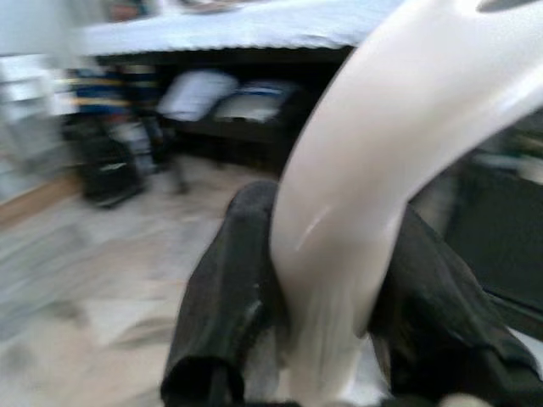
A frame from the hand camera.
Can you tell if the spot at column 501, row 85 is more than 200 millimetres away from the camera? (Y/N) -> N
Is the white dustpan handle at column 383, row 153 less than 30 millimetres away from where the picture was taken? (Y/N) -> N
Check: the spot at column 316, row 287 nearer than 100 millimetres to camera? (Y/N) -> Y
